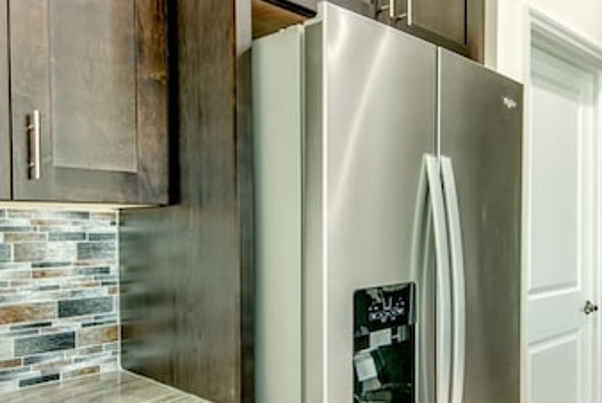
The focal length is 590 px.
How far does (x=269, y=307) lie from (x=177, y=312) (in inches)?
11.9

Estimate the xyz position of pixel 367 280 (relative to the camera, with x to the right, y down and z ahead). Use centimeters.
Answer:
(15, 17, 125)

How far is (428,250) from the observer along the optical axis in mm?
1365

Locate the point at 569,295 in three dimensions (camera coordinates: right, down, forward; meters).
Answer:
(1.21, 0.42, 2.49)

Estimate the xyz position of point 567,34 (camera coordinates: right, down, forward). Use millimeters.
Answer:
(1074, -670, 2291)

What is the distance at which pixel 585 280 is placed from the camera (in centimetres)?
261

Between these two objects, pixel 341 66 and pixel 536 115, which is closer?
pixel 341 66

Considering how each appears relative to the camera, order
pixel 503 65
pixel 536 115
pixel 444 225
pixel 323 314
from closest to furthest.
pixel 323 314 → pixel 444 225 → pixel 503 65 → pixel 536 115

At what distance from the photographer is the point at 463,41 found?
1828 mm

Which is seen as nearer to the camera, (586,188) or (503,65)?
(503,65)

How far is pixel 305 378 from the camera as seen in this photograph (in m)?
1.21

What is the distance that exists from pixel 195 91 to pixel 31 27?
1.13 ft

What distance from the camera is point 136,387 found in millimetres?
1531

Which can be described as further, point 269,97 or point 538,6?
point 538,6

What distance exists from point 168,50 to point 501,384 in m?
1.28

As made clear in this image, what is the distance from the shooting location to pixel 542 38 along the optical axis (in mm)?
2279

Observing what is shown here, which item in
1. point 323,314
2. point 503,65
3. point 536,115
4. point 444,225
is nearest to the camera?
point 323,314

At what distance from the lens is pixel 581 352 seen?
2.60 m

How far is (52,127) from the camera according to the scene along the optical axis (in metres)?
1.33

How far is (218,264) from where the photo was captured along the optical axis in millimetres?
1344

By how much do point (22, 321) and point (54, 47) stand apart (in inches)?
28.3

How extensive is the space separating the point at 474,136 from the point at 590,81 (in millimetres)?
1532

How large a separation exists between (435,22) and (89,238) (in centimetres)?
117
